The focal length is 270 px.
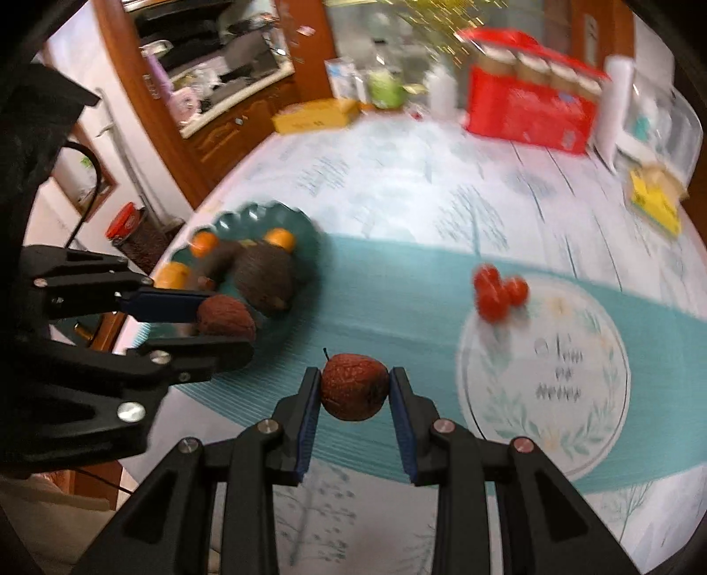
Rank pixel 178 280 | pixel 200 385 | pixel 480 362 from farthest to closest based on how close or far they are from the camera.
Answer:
pixel 178 280
pixel 200 385
pixel 480 362

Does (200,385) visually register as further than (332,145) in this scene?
No

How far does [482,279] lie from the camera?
0.740 feet

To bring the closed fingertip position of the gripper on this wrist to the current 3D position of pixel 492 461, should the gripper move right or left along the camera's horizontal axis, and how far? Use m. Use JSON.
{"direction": "right", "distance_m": 0.039}

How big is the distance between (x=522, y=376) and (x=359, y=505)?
0.555 ft

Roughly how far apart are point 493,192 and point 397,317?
0.238 m

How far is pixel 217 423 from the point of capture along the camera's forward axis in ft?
0.700

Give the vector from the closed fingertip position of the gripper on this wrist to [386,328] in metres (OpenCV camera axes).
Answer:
(0.027, -0.015, 0.109)

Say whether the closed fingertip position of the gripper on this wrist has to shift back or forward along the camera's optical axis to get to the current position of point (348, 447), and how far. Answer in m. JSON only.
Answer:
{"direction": "forward", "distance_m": 0.061}

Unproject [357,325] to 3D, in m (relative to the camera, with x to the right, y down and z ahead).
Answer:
(0.002, 0.019, 0.245)

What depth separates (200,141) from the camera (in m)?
0.995

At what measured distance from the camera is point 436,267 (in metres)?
0.264

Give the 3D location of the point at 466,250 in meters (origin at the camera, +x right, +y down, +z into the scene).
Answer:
(0.121, -0.059, 0.270)

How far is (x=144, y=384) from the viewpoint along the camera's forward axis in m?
0.070

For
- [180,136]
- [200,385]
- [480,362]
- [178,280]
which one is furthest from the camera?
[180,136]

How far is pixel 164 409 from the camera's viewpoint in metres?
0.227

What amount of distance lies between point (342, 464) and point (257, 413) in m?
0.087

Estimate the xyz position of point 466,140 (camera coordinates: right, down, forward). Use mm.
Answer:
(208, -303, 403)

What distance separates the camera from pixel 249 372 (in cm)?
23.7

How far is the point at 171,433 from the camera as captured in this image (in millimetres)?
212

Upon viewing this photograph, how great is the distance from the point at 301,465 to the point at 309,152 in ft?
1.682

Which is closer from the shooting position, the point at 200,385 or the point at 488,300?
the point at 488,300

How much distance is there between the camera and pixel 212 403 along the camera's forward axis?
0.225 meters

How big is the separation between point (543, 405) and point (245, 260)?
294mm

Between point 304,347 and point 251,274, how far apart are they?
8.2cm

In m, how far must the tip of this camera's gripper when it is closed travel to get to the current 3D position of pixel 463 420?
0.114

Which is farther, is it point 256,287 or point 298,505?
point 256,287
